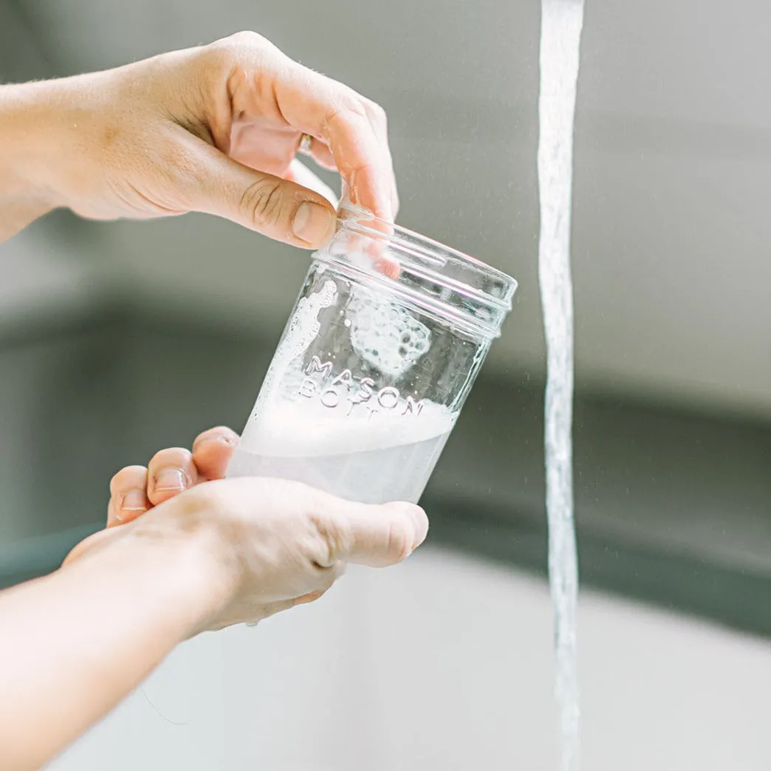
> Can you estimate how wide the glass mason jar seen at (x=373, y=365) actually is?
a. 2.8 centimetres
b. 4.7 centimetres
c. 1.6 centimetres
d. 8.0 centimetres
d. 8.0 centimetres
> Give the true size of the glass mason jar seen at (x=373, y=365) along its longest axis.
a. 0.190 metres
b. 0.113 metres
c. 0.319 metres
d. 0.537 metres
b. 0.113 metres
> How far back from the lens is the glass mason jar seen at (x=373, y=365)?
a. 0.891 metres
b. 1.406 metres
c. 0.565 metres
c. 0.565 metres
